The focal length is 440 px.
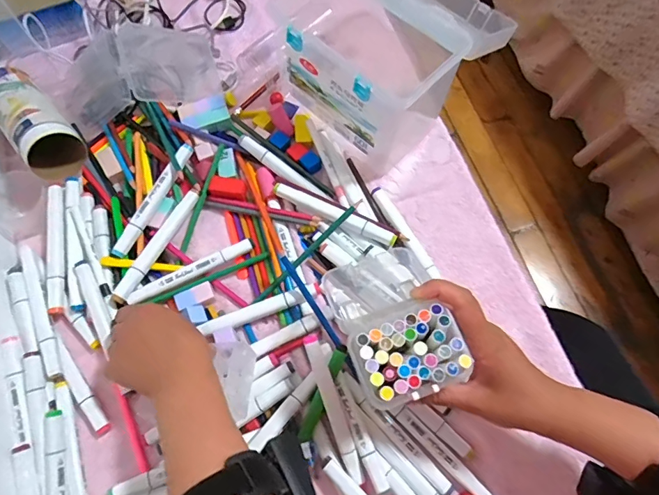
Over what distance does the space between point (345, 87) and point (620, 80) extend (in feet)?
2.36

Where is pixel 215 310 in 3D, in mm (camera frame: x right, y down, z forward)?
(-128, 71, 498)

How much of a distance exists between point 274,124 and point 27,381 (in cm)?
39.2

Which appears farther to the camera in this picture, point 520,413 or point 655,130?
point 655,130

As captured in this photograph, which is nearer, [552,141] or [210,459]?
[210,459]

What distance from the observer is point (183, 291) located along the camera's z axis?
491 mm

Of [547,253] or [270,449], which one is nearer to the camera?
[270,449]

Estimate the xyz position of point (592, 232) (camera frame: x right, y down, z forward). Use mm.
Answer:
(623, -35, 1047)

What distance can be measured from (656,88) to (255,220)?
76.8cm

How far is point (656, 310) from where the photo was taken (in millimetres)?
975

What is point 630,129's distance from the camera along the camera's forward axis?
85.9 centimetres

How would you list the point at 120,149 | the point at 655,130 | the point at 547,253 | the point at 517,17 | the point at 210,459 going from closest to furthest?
the point at 210,459 < the point at 120,149 < the point at 655,130 < the point at 547,253 < the point at 517,17

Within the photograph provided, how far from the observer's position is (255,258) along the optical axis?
20.07 inches

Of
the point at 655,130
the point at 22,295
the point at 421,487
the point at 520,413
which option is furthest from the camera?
the point at 655,130

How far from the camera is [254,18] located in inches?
25.31

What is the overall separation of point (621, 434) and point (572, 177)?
88.2cm

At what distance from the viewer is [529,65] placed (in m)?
1.10

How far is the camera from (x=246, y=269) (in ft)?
1.68

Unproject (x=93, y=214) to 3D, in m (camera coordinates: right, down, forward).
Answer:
(-0.276, -0.039, 0.518)

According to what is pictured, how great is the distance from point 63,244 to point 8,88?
203 mm

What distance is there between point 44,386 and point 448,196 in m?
0.49

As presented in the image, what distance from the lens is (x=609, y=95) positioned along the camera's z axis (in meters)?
0.93

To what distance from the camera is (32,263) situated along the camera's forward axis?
1.626ft
